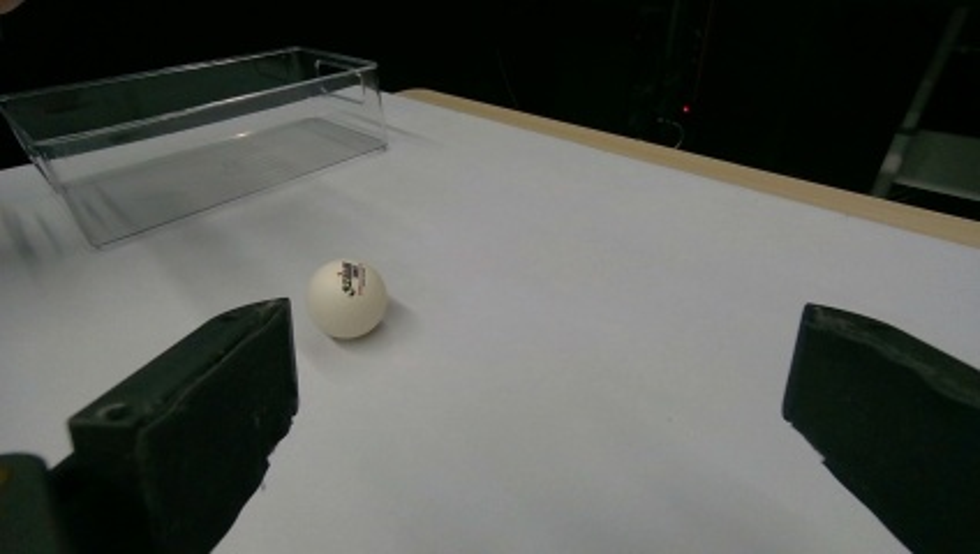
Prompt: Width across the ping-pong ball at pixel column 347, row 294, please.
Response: 37 millimeters.

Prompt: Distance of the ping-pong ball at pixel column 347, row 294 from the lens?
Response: 237 millimeters.

